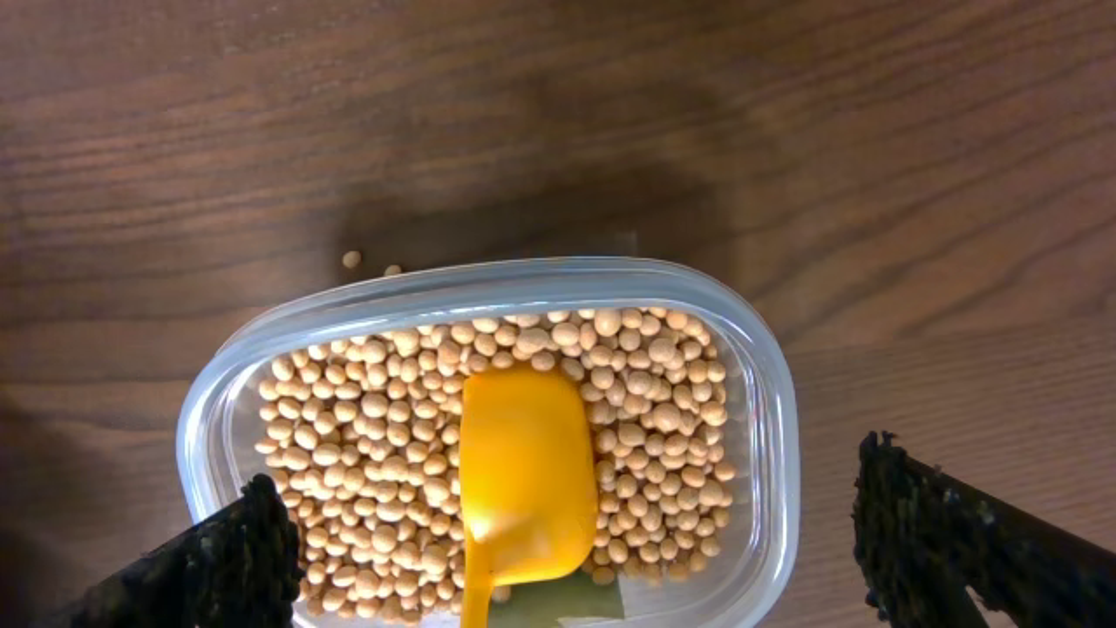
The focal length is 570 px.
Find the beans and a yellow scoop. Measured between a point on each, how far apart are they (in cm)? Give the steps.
Beans: at (332, 459), depth ≈ 16.5 cm
Yellow scoop: at (523, 471), depth ≈ 15.5 cm
Offset across the image ≈ 5.7 cm
Depth offset = 16.5 - 15.5 = 1.0 cm
Straight-line distance = √(offset across the image² + depth offset²) = √(5.7² + 1.0²) = 5.8 cm
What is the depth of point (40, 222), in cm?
20.1
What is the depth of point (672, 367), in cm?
16.0
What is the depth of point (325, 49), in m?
0.189
